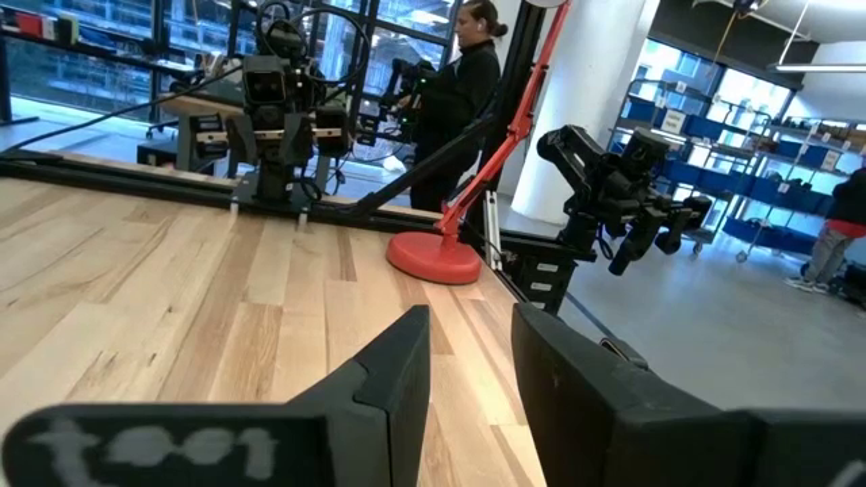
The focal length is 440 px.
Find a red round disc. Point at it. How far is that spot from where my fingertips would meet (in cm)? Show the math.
Where the fingertips would meet: pixel (476, 324), depth ~ 11.0 cm
Red round disc: pixel (440, 261), depth ~ 64.0 cm
Forward = object depth - fingertip depth = 64.0 - 11.0 = 53.0 cm
Right of the fingertips ~ -0.3 cm
Down from the fingertips ~ 0.1 cm
Straight-line distance = sqrt(forward**2 + right**2 + down**2) = sqrt(53.0**2 + (-0.3)**2 + 0.1**2) = 53.0 cm
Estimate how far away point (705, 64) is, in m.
4.600
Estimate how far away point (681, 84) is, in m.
4.560
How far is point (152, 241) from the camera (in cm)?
54.0
